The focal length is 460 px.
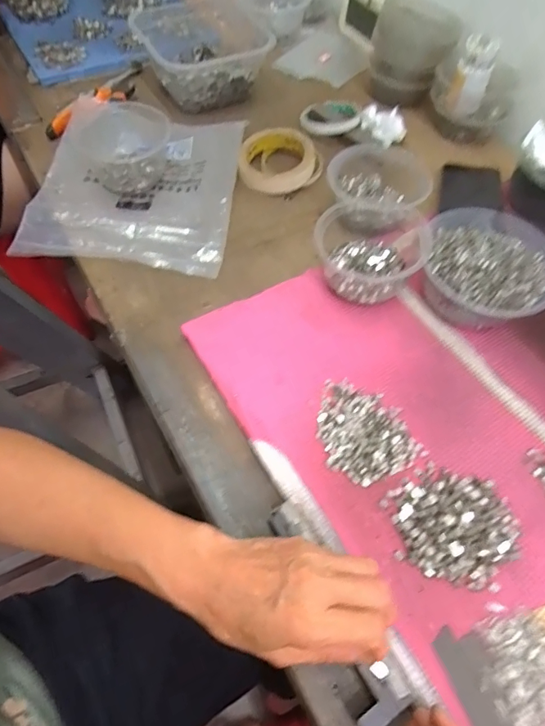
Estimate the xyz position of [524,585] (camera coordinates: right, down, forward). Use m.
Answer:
(0.191, 0.169, 0.347)

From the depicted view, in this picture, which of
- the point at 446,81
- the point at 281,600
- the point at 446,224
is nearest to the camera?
the point at 281,600

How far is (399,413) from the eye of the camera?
41.8cm

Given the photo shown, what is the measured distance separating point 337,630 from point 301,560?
0.142 feet

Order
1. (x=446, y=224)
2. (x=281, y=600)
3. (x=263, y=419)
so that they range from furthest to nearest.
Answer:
(x=446, y=224) → (x=263, y=419) → (x=281, y=600)

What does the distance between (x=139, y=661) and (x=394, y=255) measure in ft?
1.672

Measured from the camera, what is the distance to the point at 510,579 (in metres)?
0.349

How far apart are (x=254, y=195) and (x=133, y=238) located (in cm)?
15.7

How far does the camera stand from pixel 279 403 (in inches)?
16.63

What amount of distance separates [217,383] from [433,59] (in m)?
0.594

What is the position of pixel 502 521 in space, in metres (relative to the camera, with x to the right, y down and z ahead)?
(0.185, 0.127, 0.366)

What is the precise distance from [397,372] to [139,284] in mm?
285

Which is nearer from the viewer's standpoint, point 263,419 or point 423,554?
point 423,554

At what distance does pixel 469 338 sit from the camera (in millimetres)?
467

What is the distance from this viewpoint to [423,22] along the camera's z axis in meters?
0.635

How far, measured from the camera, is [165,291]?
19.19 inches

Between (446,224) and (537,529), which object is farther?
(446,224)

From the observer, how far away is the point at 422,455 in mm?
398

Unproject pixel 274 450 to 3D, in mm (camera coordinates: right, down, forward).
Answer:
(2, 77, 399)

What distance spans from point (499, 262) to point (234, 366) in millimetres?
273

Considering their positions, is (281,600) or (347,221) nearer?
(281,600)

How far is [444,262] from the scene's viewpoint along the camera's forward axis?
1.467 feet

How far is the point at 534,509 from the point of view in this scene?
1.248ft
